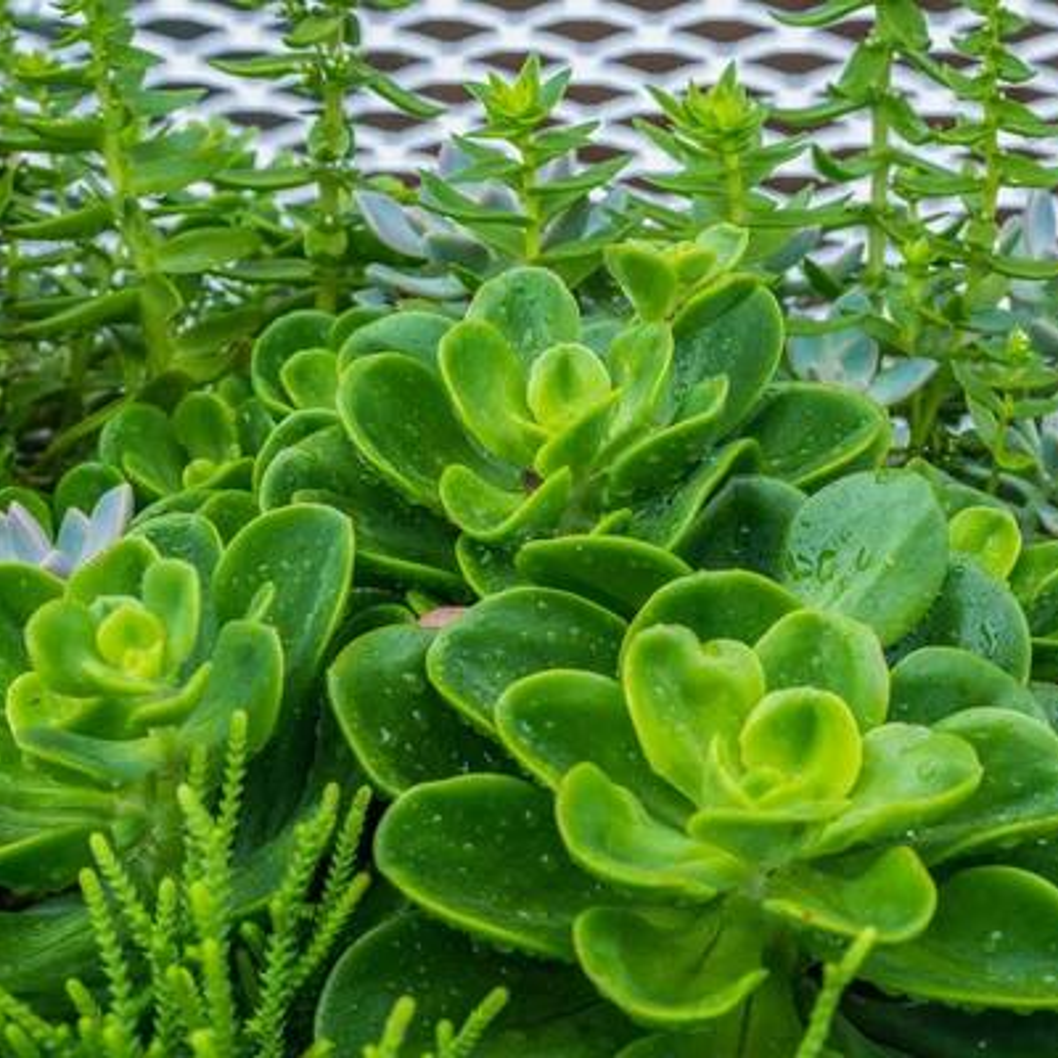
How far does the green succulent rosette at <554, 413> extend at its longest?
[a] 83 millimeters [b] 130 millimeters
b
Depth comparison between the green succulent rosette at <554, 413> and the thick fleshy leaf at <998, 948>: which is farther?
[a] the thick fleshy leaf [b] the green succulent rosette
b
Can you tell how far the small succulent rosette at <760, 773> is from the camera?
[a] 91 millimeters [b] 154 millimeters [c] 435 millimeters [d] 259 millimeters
c
